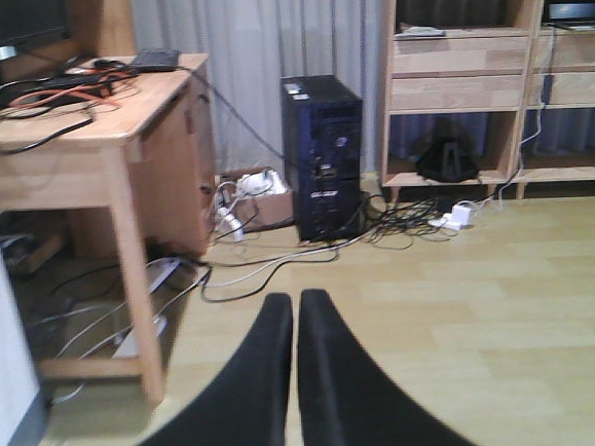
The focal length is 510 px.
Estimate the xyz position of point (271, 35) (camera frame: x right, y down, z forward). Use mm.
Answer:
(-125, -910, 2438)

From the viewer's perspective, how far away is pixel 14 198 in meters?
1.121

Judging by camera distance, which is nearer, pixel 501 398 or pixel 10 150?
pixel 10 150

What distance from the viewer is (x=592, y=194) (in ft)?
8.119

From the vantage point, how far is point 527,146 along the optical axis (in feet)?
8.816

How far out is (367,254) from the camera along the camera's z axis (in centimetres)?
201.8

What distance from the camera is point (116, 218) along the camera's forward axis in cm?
113.5

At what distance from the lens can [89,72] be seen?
1.491m

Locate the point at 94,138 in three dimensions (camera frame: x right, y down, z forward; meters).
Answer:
(-0.421, -0.176, 1.051)

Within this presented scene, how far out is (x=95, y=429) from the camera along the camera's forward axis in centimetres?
129.9

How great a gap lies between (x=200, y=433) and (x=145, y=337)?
1275 millimetres

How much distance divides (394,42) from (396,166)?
0.668 metres

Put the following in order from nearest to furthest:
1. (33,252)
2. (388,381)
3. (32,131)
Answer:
(388,381), (32,131), (33,252)

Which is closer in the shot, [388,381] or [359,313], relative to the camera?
[388,381]

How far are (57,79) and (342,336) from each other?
143.4 cm

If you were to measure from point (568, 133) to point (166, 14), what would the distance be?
2118mm

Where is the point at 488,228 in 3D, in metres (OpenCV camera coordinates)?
(0.814, 0.023, 2.190)

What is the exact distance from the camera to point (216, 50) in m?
2.454

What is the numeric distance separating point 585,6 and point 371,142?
44.07 inches

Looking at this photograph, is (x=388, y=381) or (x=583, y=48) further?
(x=583, y=48)

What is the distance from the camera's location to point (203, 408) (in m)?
0.079

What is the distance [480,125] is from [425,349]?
151.3 cm

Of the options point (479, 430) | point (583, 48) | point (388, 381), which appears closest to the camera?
point (388, 381)
